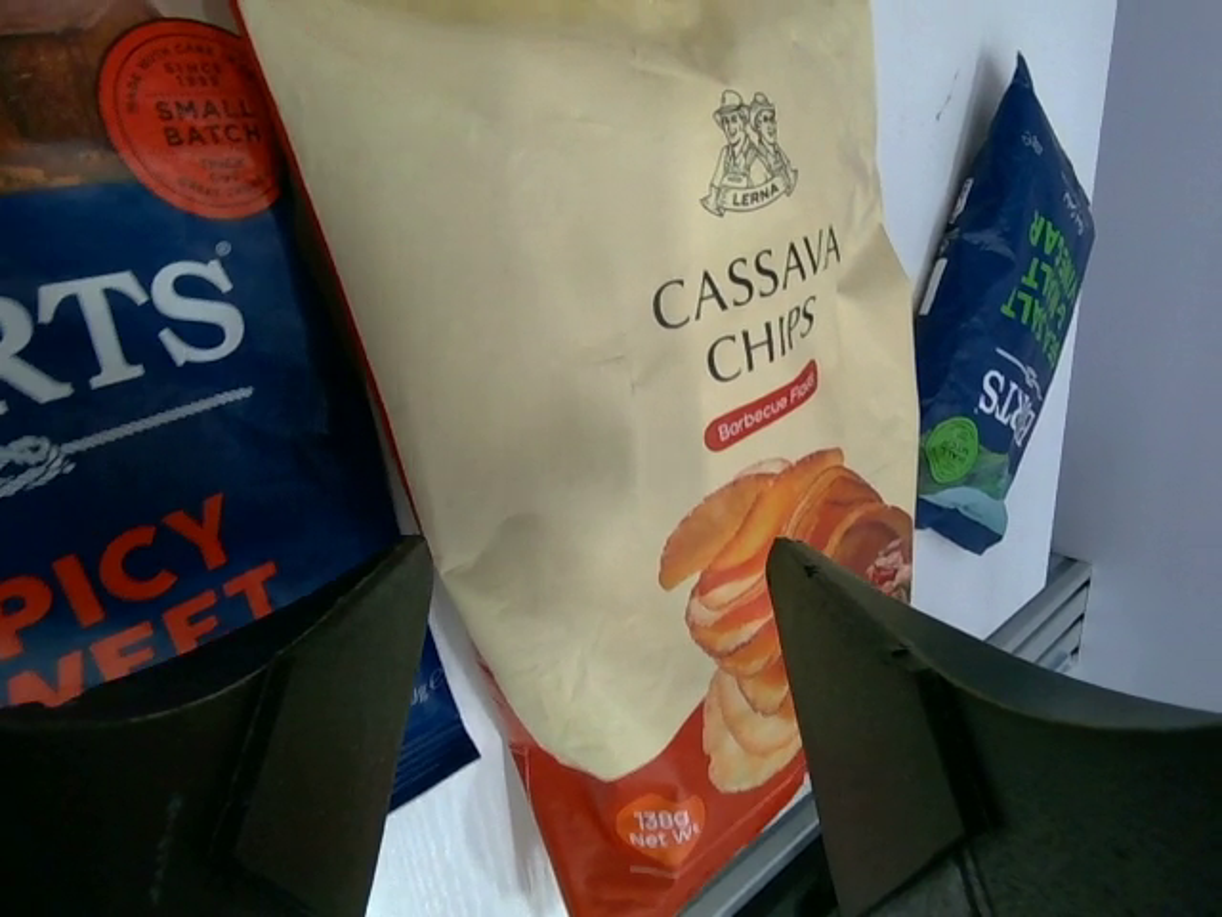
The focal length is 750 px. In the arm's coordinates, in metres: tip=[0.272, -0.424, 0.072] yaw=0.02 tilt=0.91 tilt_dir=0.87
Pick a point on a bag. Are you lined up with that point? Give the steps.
Bag: pixel (625, 287)
Where the gripper would land if lowered straight down: (537, 532)
Gap right in the picture ≈ 0.022 m
Gap up in the picture ≈ 0.054 m
Picture right, in the arm's axes = (cos(yaw), sin(yaw)) = (cos(0.02), sin(0.02)) = (1.000, 0.020)
Picture up, in the arm's axes = (-sin(yaw), cos(yaw)) = (-0.020, 1.000)
Move = gap right × picture right + gap up × picture up = 0.022 × (1.000, 0.020) + 0.054 × (-0.020, 1.000) = (0.021, 0.054) m
Target = tip + move = (0.272, -0.424) + (0.021, 0.054) = (0.293, -0.370) m
Length of the move = √(0.021² + 0.054²) = 0.058 m
Lined up (within 0.02 m)? 0.058 ≥ 0.02, so no
